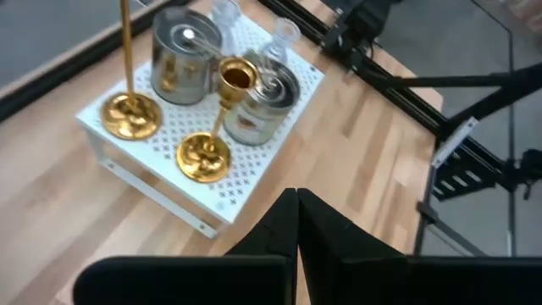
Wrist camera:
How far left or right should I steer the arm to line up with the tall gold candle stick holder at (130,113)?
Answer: 18.0 cm left.
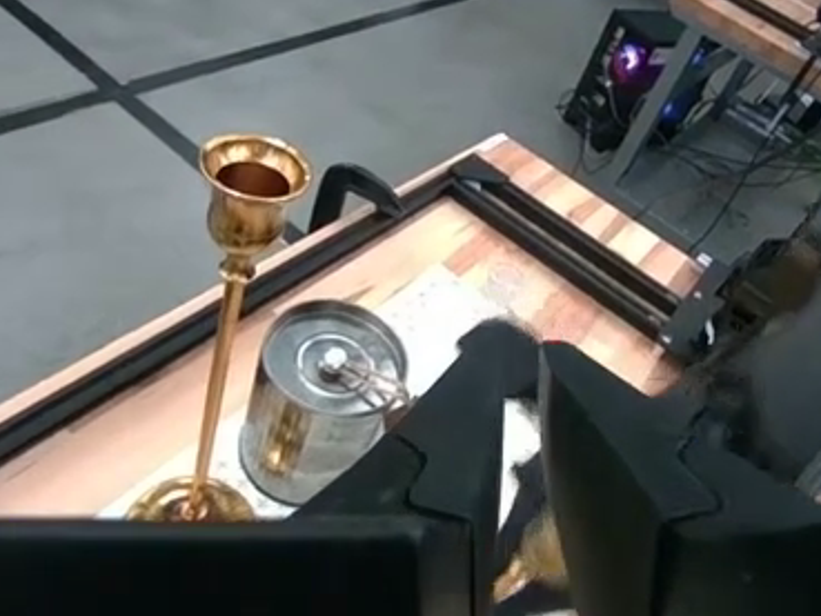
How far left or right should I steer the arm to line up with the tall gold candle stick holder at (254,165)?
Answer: 7.4 cm left.
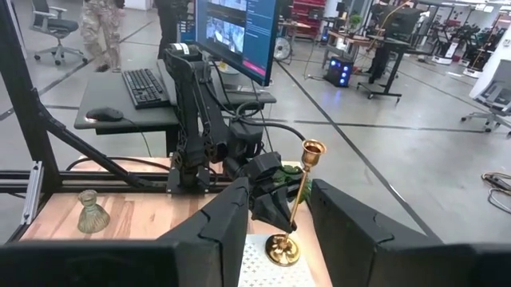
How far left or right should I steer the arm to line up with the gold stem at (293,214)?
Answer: 5.5 cm right.
